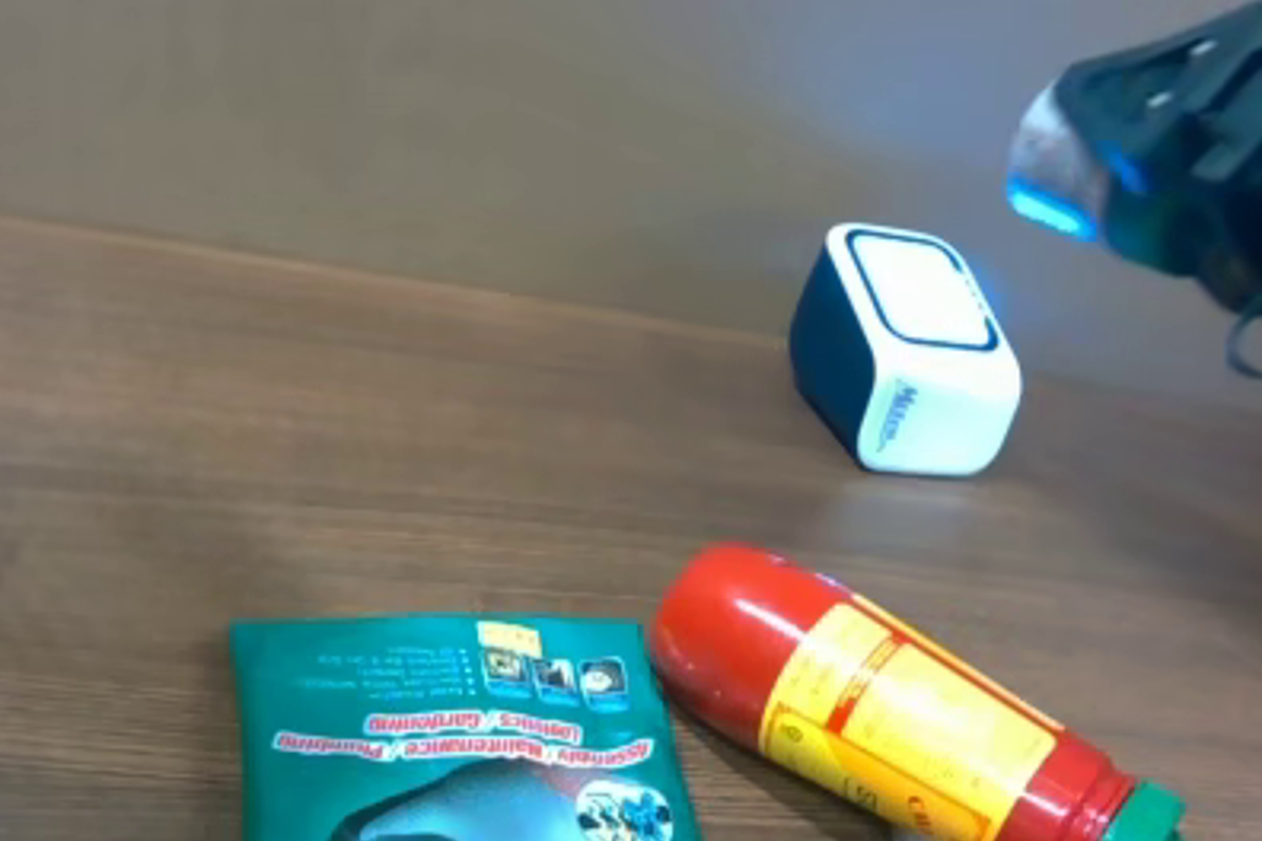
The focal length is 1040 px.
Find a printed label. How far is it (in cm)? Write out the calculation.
Location: (887, 724)
Endpoints: (789, 664), (1017, 798)
Apparent span = √((1017 - 789)² + (798 - 664)²) = 264 px
Actual span ≈ 7.2 cm
Depth = focal length · actual span / apparent span = 1040 · 7.2 / 264 = 28.4 cm
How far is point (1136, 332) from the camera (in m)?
0.673
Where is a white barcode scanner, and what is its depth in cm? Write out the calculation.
Location: (903, 355)
Endpoints: (790, 339), (1015, 361)
Apparent span = √((1015 - 790)² + (361 - 339)²) = 226 px
Actual span ≈ 11.7 cm
Depth = focal length · actual span / apparent span = 1040 · 11.7 / 226 = 53.8 cm
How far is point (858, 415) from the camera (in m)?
0.522
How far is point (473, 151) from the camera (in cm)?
56.4
